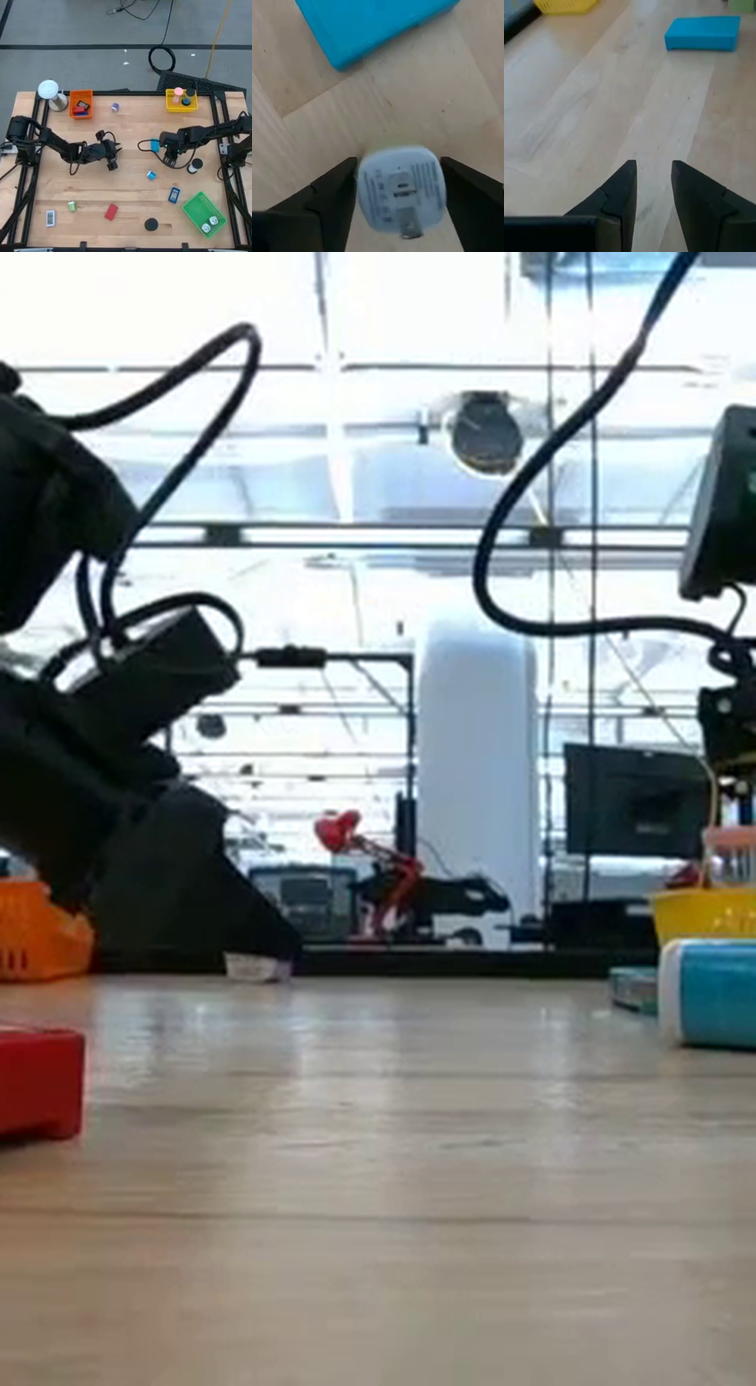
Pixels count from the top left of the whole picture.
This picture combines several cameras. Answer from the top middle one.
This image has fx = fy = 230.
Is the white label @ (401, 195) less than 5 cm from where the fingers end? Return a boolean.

True

